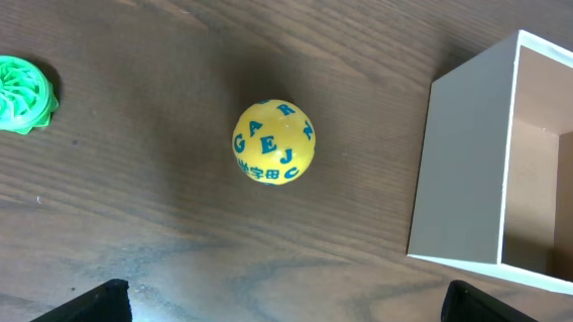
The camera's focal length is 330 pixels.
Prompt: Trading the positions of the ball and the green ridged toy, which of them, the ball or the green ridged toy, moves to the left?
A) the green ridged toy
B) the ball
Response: B)

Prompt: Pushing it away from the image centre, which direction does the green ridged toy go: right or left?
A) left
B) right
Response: A)

